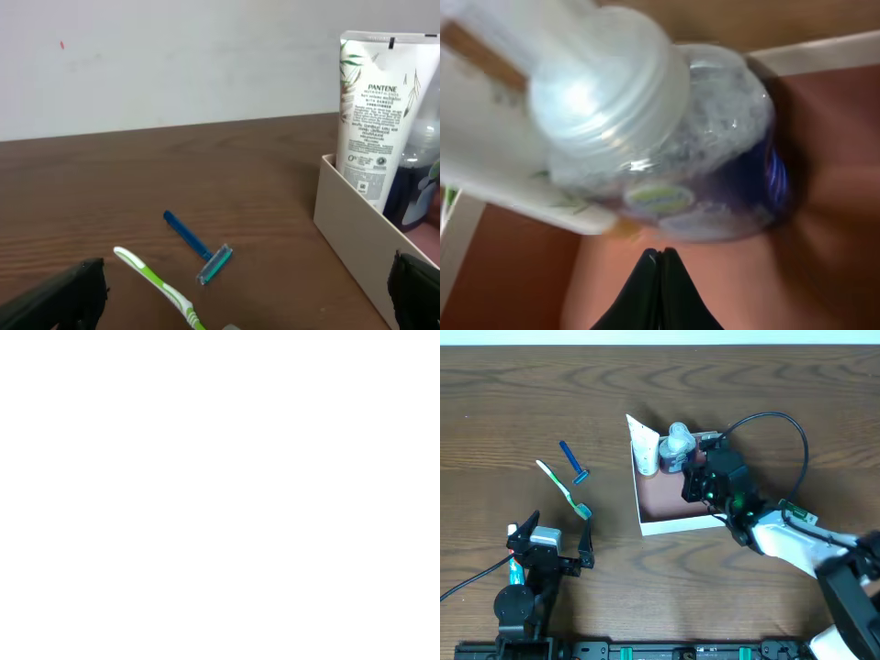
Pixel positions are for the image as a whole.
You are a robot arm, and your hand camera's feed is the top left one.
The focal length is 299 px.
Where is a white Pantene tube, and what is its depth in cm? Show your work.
Position in the image: (377, 120)
Edge pixels: (342, 175), (396, 33)
Size in pixels = √((396 - 342)² + (175 - 33)²) = 152 px
Real size ≈ 12.7 cm
Depth = focal length × real size / size in pixels = 299 × 12.7 / 152 = 25.0 cm
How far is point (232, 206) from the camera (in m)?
0.387
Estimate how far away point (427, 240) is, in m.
0.326
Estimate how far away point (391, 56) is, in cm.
22.8
